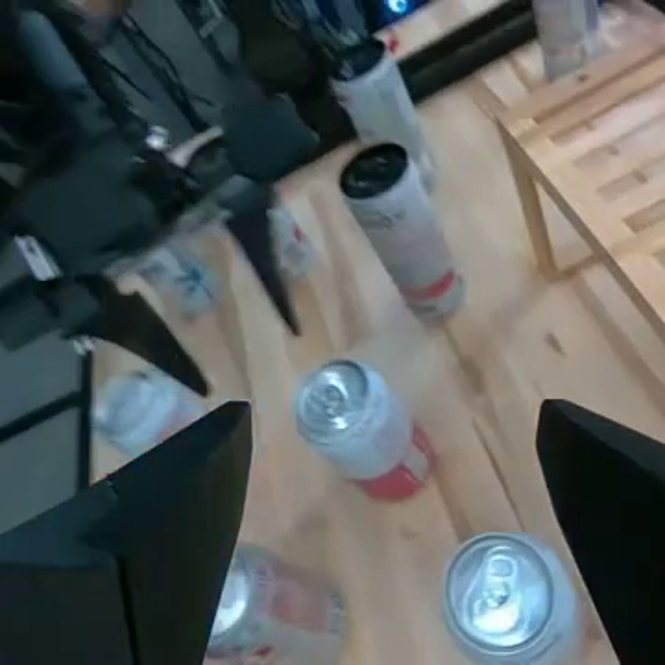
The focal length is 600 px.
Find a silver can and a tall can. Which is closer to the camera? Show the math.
Silver can: at (368, 85), depth ≈ 50.4 cm
Tall can: at (357, 425), depth ≈ 36.9 cm
Compare the depths: 36.9 < 50.4
Closer to the camera: tall can
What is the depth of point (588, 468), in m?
0.089
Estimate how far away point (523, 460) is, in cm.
43.1
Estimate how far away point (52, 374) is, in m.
2.135
